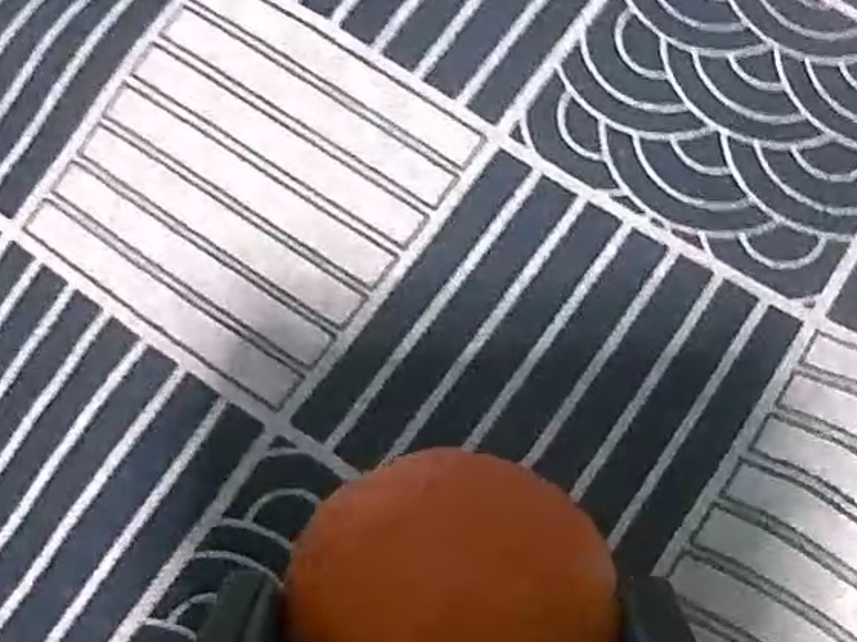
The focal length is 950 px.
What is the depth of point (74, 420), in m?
0.178
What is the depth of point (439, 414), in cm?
17.7
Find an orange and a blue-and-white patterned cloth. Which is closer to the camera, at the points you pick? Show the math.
Orange: at (448, 595), depth ≈ 10.5 cm
Blue-and-white patterned cloth: at (635, 180), depth ≈ 18.8 cm
Compare the depths: 10.5 < 18.8
Closer: orange
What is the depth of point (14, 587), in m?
0.168
